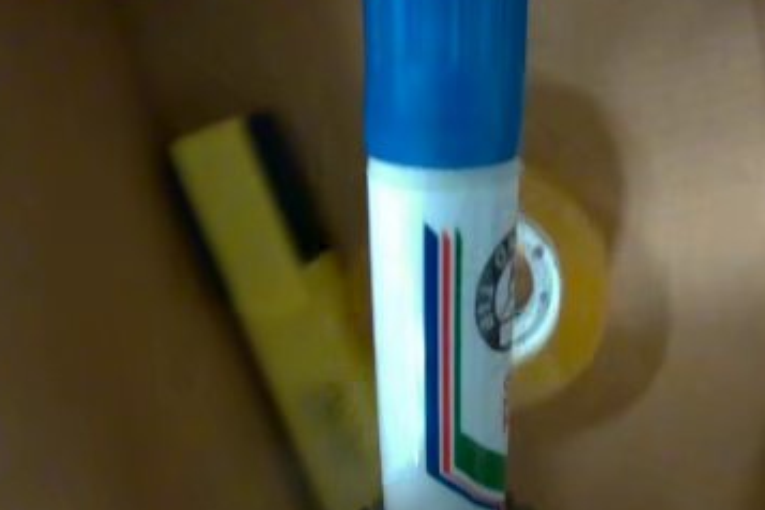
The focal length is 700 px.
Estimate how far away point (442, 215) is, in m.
0.068
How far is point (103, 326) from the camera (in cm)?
11.8
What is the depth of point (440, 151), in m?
0.066
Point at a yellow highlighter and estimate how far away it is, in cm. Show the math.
Location: (277, 264)
Endpoints: (249, 340), (345, 298)
Size in the image = sqrt((345 - 249)^2 + (340 - 298)^2) = 105 px
Physical size ≈ 2.3 cm
Depth = focal length * physical size / size in the image = 700 * 2.3 / 105 = 15.3 cm
